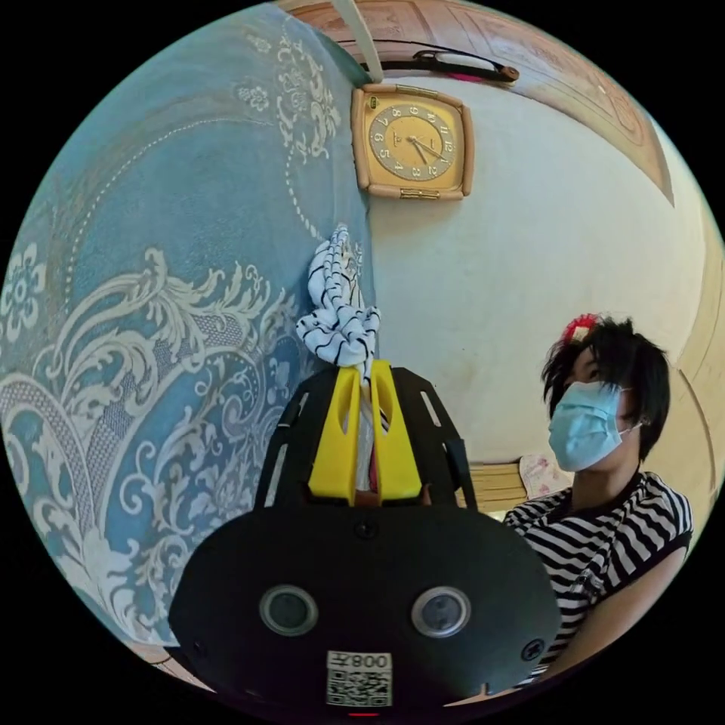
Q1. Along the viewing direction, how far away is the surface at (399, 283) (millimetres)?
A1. 828 millimetres

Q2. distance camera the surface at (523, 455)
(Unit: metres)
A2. 1.722 metres

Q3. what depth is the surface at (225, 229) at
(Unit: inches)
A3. 5.3 inches

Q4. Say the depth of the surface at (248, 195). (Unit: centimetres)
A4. 14.4 centimetres

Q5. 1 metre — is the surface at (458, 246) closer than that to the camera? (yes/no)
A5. yes

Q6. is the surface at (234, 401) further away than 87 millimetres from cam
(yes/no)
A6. yes

